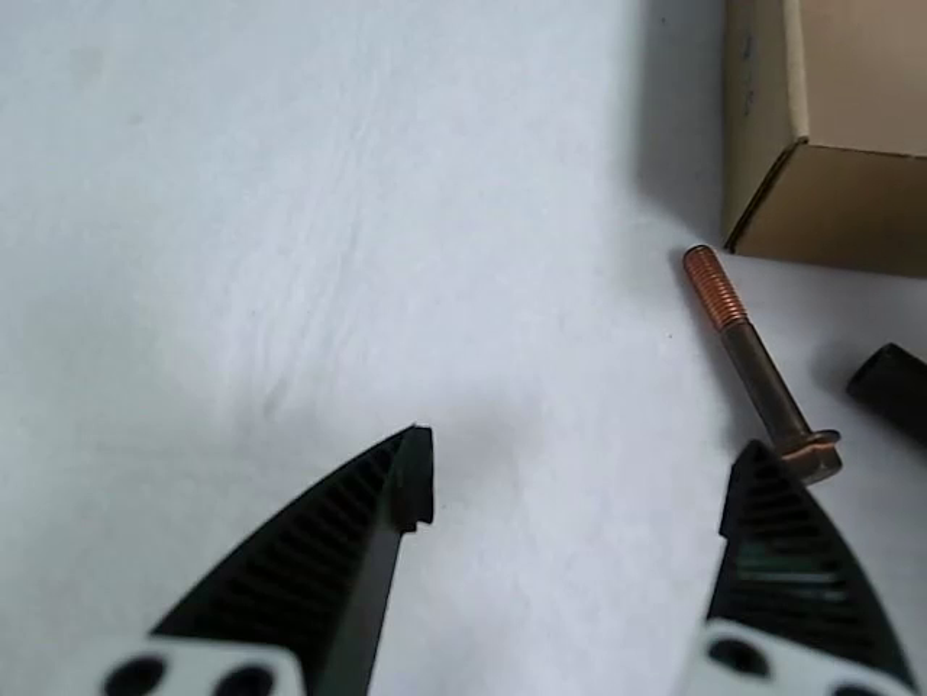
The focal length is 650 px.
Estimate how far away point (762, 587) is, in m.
0.087
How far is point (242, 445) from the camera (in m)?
0.187
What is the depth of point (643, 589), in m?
0.168
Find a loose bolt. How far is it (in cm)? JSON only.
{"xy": [756, 364], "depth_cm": 18.4}
